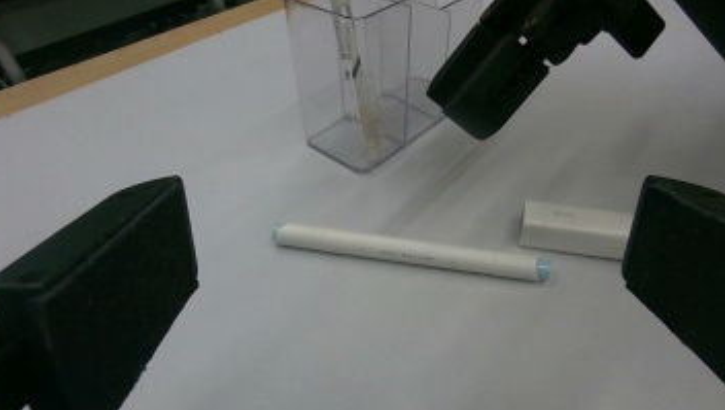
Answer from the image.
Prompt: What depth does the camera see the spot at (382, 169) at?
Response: 298 mm

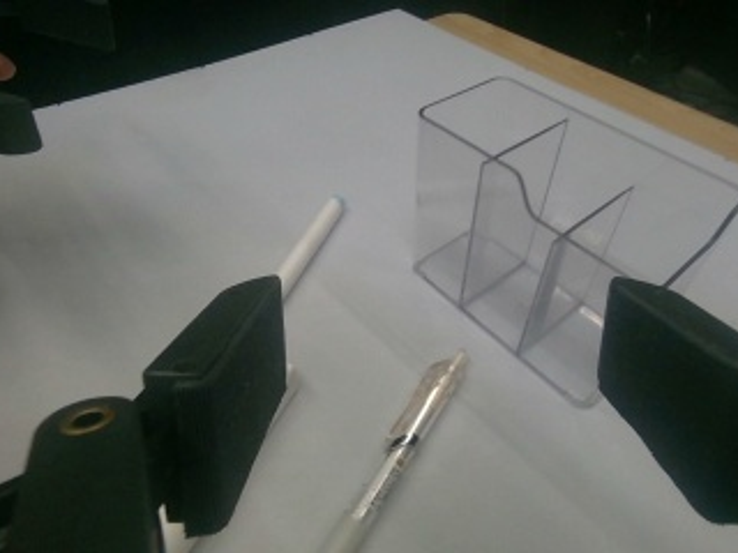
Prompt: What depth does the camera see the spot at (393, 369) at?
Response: 252 mm

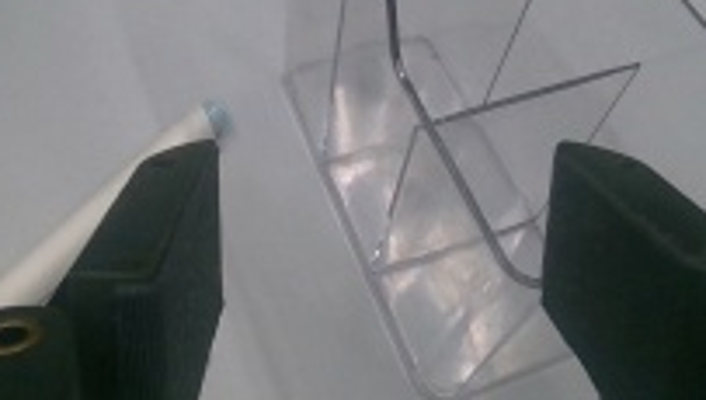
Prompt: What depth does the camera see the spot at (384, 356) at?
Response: 222 mm

